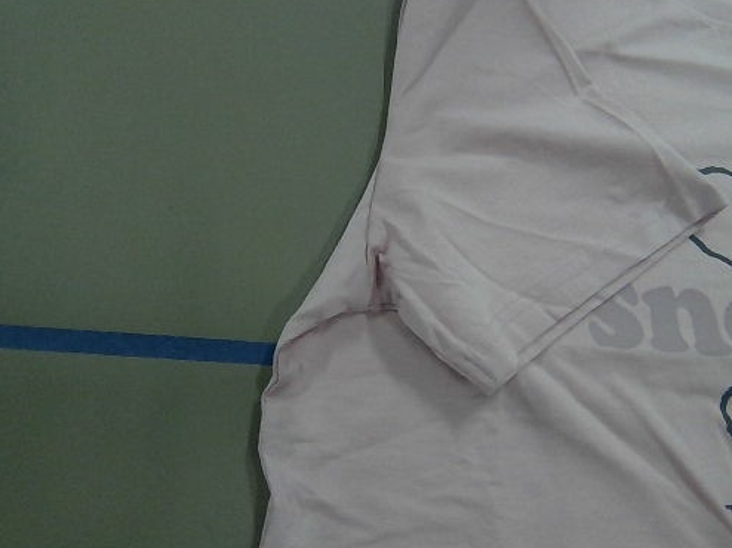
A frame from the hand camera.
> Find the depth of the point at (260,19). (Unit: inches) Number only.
14.1
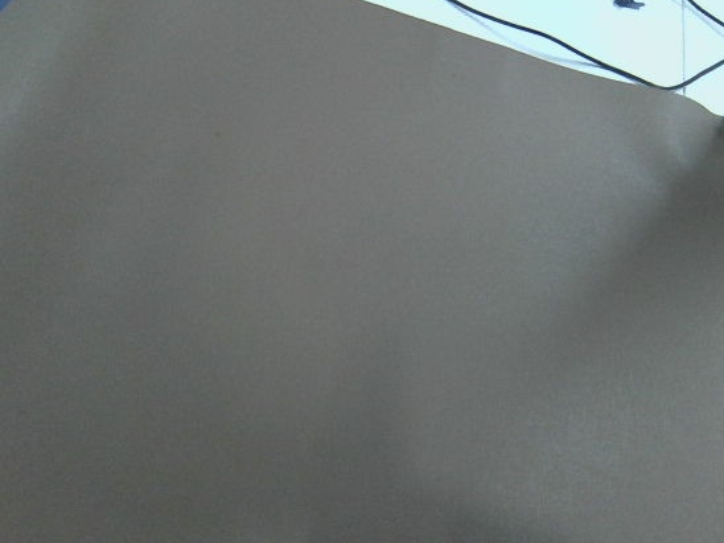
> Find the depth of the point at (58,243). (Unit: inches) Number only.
9.4
